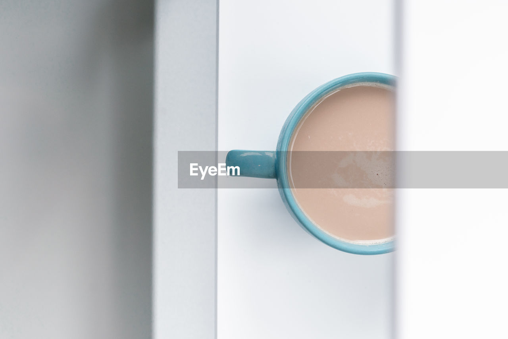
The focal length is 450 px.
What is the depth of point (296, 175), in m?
0.243
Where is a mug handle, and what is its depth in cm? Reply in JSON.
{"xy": [253, 163], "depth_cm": 23.5}
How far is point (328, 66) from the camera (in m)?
0.296
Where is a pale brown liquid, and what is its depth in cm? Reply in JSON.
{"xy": [347, 132], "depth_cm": 24.4}
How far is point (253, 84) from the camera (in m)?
0.299
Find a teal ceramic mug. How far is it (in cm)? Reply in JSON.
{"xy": [279, 164], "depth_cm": 23.6}
